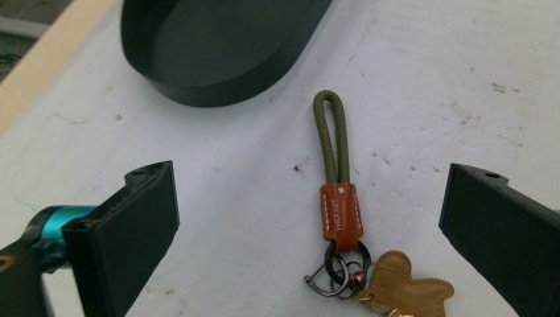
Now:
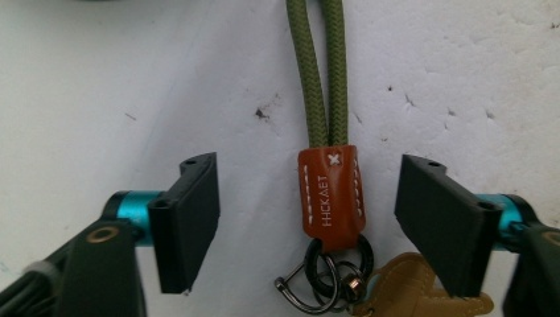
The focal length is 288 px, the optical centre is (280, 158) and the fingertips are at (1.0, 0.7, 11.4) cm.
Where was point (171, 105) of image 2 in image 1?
[242, 163]
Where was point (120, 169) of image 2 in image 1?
[205, 201]
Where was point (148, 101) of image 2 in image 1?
[229, 161]
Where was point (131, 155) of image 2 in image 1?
[213, 192]
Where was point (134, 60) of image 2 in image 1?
[222, 138]
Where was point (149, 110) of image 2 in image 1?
[229, 166]
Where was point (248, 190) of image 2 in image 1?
[287, 215]
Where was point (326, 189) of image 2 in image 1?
[336, 207]
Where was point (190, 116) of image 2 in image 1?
[254, 170]
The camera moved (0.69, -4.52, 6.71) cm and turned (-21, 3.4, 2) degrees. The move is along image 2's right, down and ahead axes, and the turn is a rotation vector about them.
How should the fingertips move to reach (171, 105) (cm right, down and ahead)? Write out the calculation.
Match in image 1: (242, 163)
Lens distortion: small
Corrected for the turn = (242, 163) rotated by (21, -3.4, -2) degrees = (220, 54)
Parallax in y = 54 − 105 = -51 px
Pixels from centre = 54 − 158 = -104 px
Depth = (focal length × move down − pixels from centre × move ahead) ÷ parallax = (288 × (-4.52) − (-104) × 6.71) ÷ (-51) = (-1301.76 − (-697.84)) ÷ (-51) = -603.92 ÷ (-51) = 11.8 cm
Right of the camera = (x − centre x) × depth ÷ focal length = (171 − 280) × 11.8 ÷ 288 = -4.5 cm
Down from the camera = (y − centre y) × depth ÷ focal length = (105 − 158) × 11.8 ÷ 288 = -2.2 cm
Offset = (right, down, depth) − fingertips = (-4.5, -2.2, 11.8) − (1.0, 0.7, 11.4) = (-5.5, -2.9, 0.4) cm
If I closed now, would that point be between the fingertips? no
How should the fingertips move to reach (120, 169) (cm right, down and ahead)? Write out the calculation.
Match in image 1: (205, 201)
Lens distortion: small
Corrected for the turn = (205, 201) rotated by (21, -3.4, -2) degrees = (185, 97)
Parallax in y = 97 − 169 = -72 px
Pixels from centre = 97 − 158 = -61 px
Depth = (focal length × move down − pixels from centre × move ahead) ÷ parallax = (288 × (-4.52) − (-61) × 6.71) ÷ (-72) = (-1301.76 − (-409.31)) ÷ (-72) = -892.45 ÷ (-72) = 12.4 cm
Right of the camera = (x − centre x) × depth ÷ focal length = (120 − 280) × 12.4 ÷ 288 = -6.9 cm
Down from the camera = (y − centre y) × depth ÷ focal length = (169 − 158) × 12.4 ÷ 288 = 0.5 cm
Offset = (right, down, depth) − fingertips = (-6.9, 0.5, 12.4) − (1.0, 0.7, 11.4) = (-7.9, -0.2, 1.0) cm
If I closed now, would that point be between the fingertips? no
